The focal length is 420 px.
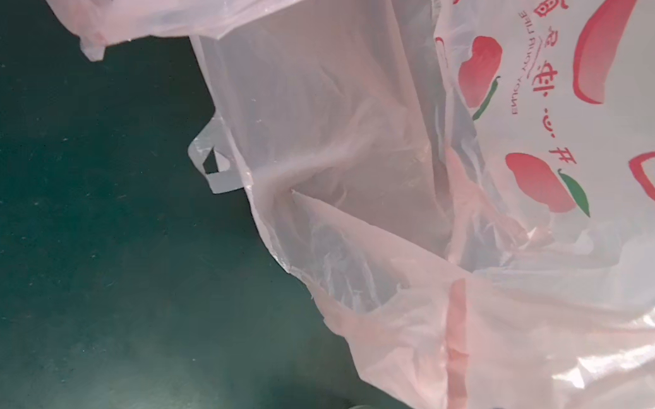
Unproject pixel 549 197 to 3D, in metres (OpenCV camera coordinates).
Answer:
(0.120, -0.003, 0.237)

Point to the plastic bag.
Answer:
(360, 129)

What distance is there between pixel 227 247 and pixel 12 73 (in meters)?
0.146

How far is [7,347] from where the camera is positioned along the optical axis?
0.188 m

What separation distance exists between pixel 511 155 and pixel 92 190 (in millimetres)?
235

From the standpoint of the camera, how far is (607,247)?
0.211m

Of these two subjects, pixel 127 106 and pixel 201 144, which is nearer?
pixel 127 106

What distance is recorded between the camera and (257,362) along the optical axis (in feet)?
0.960

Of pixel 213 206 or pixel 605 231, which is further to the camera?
pixel 213 206

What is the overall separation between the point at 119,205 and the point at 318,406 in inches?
8.31

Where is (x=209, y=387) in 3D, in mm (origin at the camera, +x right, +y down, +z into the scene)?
(-75, 108, 264)

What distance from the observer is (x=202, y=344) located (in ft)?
0.860

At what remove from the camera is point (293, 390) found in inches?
12.44

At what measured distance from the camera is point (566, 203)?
0.759 ft

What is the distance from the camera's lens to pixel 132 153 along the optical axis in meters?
0.235

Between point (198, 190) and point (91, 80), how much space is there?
0.270ft

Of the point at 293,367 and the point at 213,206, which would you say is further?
the point at 293,367

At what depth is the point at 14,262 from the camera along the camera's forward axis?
19.2cm
